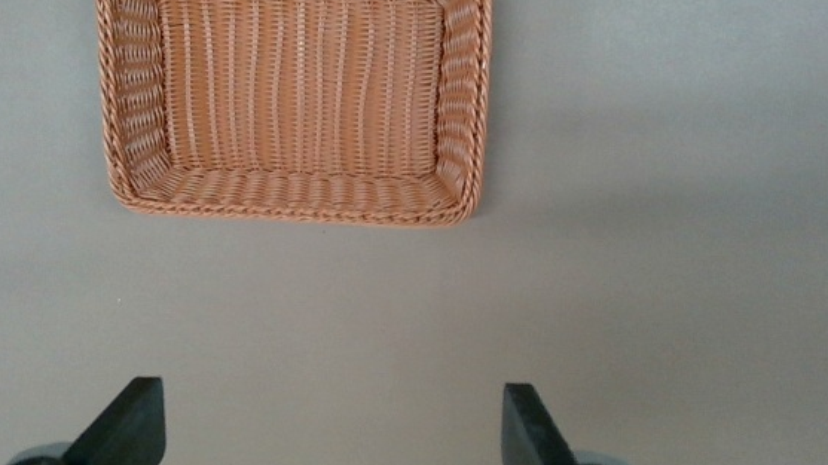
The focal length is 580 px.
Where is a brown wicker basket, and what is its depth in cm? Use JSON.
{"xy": [292, 79], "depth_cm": 57.3}
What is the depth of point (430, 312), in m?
0.615
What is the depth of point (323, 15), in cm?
56.0
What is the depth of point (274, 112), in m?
0.580
